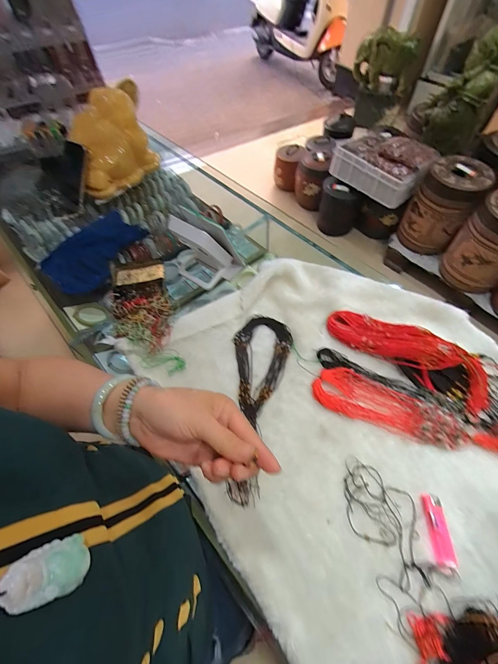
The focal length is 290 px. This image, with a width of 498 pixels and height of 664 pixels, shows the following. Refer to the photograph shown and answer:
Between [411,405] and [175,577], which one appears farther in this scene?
[411,405]

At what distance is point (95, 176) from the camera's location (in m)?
0.772

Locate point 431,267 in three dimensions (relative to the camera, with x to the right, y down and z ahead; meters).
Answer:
(1.016, -0.357, 1.613)

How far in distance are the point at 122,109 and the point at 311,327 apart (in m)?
0.675

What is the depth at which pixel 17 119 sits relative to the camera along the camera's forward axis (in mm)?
988

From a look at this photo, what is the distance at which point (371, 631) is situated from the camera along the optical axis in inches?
13.72

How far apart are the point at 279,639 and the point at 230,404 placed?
0.312 metres

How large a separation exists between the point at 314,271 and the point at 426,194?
1.284 meters

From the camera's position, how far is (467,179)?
134.1 centimetres

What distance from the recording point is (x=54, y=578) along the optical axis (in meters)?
0.173

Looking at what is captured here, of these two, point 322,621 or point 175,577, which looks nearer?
point 175,577

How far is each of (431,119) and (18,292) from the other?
2.517 metres

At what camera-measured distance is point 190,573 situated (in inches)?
12.97

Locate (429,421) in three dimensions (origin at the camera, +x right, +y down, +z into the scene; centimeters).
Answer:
(28.4, 14.1, 45.6)

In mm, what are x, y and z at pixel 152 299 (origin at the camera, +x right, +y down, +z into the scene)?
(-187, -63, 565)

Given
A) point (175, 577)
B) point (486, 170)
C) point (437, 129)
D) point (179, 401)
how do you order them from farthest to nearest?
point (437, 129)
point (486, 170)
point (175, 577)
point (179, 401)

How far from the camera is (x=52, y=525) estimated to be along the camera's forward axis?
19.7 cm

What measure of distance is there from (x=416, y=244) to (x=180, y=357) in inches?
63.81

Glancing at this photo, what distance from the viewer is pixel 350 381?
50.2 centimetres

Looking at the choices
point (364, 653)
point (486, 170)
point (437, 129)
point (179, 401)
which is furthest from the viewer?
point (437, 129)

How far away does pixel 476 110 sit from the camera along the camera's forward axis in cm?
142.8

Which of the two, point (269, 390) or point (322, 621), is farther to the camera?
point (269, 390)

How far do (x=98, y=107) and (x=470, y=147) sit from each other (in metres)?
2.115
